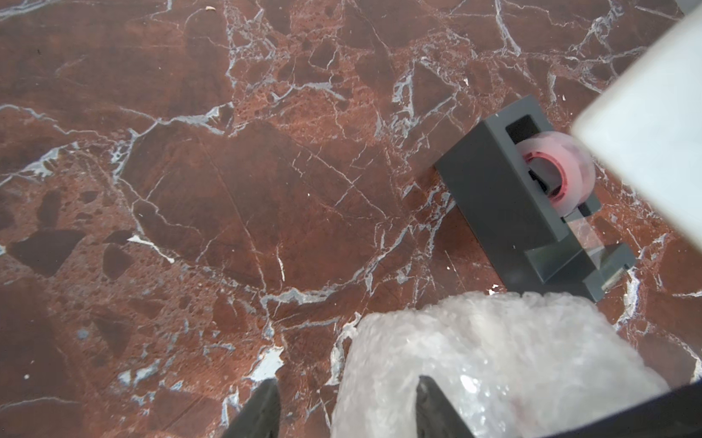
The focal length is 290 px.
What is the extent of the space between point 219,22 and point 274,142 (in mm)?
92

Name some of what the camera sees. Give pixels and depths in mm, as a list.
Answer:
- dark grey tape dispenser [514,199]: 173 mm

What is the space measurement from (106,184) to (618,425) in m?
0.240

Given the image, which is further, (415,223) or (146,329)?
(415,223)

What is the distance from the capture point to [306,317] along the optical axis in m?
0.171

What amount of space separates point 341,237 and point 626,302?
0.242 m

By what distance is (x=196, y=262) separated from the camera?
6.45 inches

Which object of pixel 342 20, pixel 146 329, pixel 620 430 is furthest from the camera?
pixel 342 20

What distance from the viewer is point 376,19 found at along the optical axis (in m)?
0.241

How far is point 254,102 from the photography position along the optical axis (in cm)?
19.7

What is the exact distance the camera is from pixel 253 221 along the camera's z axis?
0.582ft

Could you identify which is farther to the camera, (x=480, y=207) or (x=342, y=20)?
(x=342, y=20)

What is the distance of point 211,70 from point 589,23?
37.4cm

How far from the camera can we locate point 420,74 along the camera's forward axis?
9.39 inches

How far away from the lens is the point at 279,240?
17.9cm

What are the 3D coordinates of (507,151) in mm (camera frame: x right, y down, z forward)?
(89, -36, 167)

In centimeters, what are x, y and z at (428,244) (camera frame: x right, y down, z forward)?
(5.5, 1.7, 20.4)

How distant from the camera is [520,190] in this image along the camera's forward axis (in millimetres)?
167
